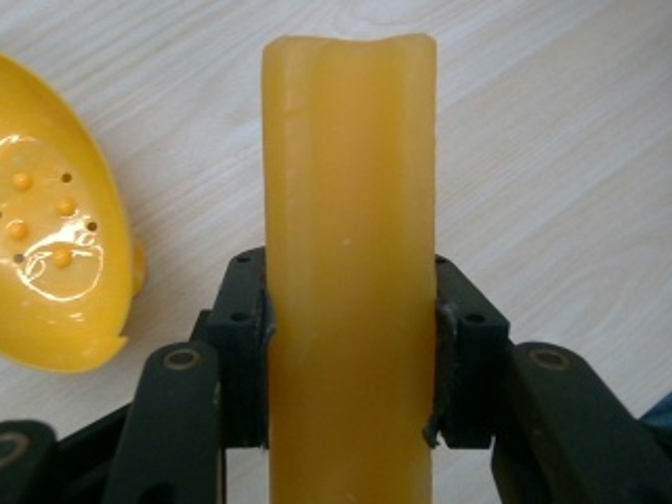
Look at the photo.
how far apart the shallow yellow scoop located at (x=3, y=225) and the yellow block located at (x=349, y=242)
In centimetres, please. Format: JSON
=> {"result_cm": 16.3}
Work out how far the shallow yellow scoop located at (x=3, y=225) is from the camera's viewpoint. In centimetres, please. Format: JSON
=> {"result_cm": 17.2}
When you look at this photo, can you tell me which of the two, pixel (x=66, y=26) or the yellow block located at (x=349, y=242), is positioned farther away from the camera that took it? Format: JSON
=> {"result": "pixel (x=66, y=26)"}
I'd like the distance from the camera to pixel (x=635, y=192). In centimetres, please. Format: JSON
=> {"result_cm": 27.5}
Which is further into the scene, pixel (x=114, y=395) or pixel (x=38, y=288)? Format: JSON
=> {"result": "pixel (x=114, y=395)"}
What's the camera depth reading for pixel (x=133, y=158), in centimetres? Format: JSON
=> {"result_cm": 21.4}
